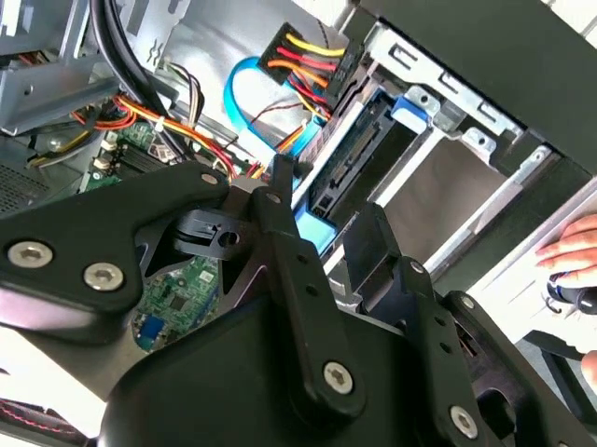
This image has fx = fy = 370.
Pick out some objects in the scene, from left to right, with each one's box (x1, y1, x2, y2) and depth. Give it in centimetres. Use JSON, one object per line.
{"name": "black cable", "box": [17, 120, 81, 137], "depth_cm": 31.0}
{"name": "black cable", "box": [90, 0, 194, 159], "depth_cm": 20.3}
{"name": "green circuit board", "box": [116, 122, 155, 150], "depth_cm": 32.7}

